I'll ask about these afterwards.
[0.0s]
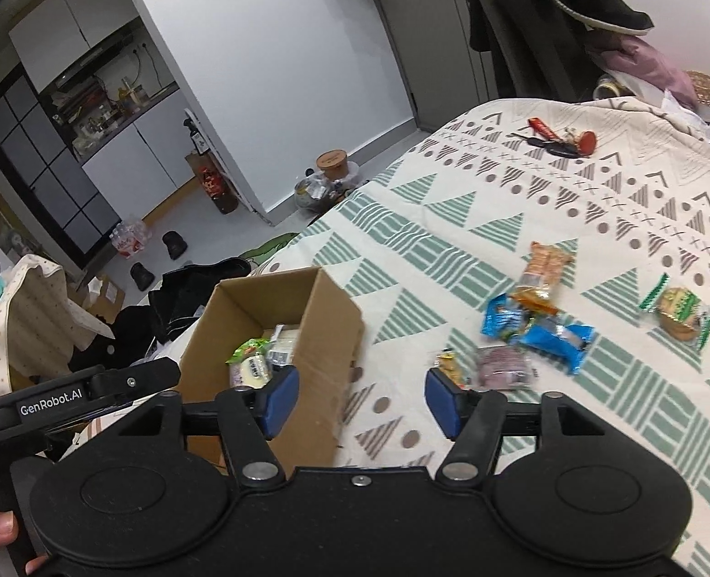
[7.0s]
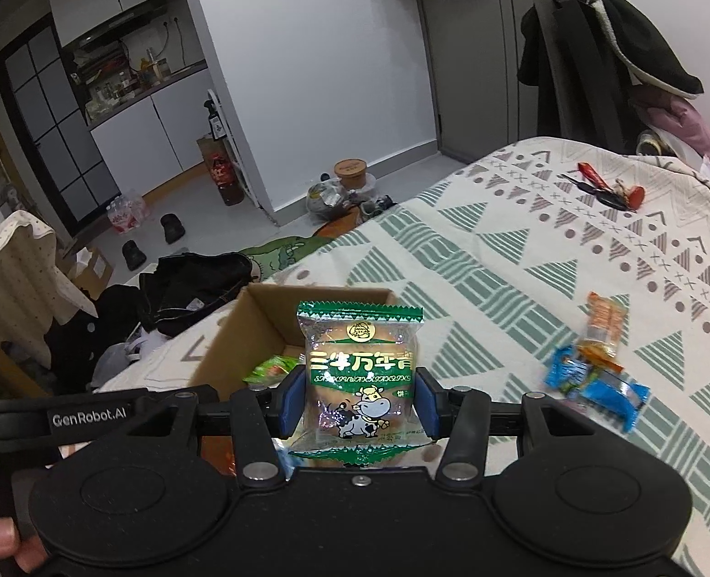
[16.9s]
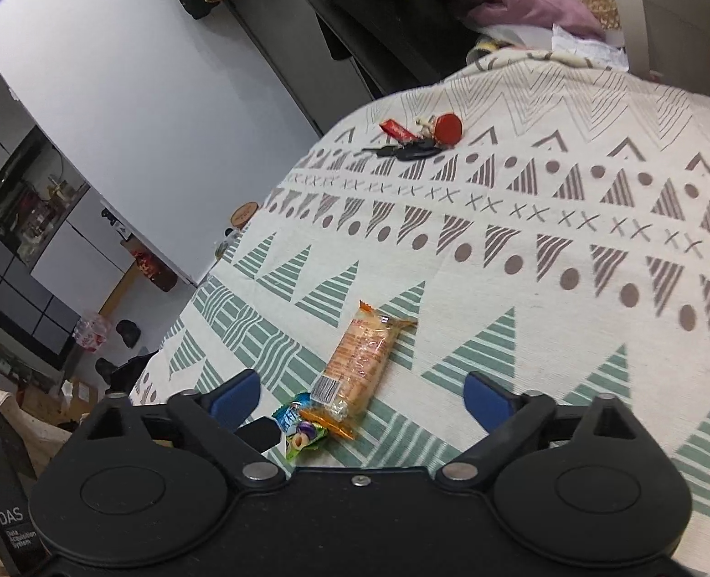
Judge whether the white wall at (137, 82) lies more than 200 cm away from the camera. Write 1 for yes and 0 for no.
0
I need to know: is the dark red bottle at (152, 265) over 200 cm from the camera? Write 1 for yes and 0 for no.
0
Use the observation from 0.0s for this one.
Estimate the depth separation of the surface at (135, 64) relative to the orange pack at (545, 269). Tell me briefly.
Something like 153.2 cm.
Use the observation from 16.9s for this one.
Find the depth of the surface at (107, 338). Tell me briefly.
Maybe 178.7 cm.
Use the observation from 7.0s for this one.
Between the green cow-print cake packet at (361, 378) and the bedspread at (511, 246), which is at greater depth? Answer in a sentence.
The bedspread is farther.
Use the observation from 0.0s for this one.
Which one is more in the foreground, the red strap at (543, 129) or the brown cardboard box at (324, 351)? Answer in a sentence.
The brown cardboard box is nearer the lens.
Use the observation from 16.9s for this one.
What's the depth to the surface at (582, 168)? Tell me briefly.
Around 24.2 cm.
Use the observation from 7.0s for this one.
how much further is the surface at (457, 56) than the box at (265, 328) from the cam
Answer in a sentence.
The gap is 82.4 cm.
